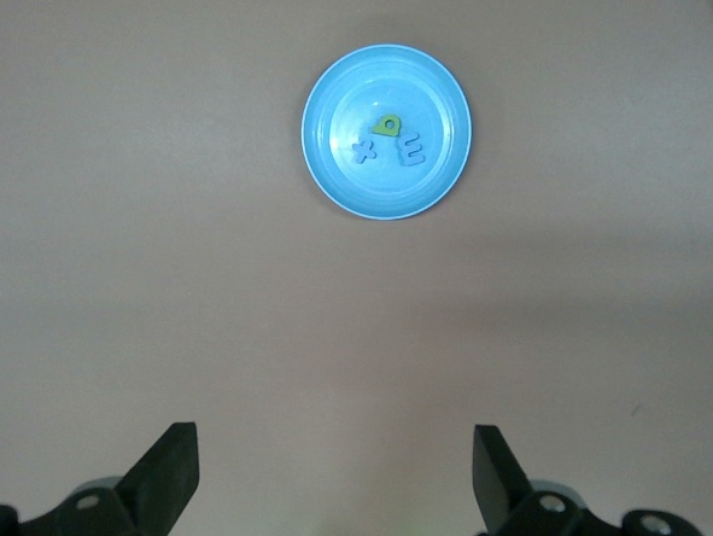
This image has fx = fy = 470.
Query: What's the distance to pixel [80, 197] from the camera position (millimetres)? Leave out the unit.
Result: 606
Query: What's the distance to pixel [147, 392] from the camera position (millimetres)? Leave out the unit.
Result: 650
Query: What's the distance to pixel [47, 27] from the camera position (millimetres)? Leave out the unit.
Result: 570
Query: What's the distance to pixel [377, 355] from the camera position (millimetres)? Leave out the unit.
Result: 621
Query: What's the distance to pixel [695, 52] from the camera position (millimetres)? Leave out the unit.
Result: 533
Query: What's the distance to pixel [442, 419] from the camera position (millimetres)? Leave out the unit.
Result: 631
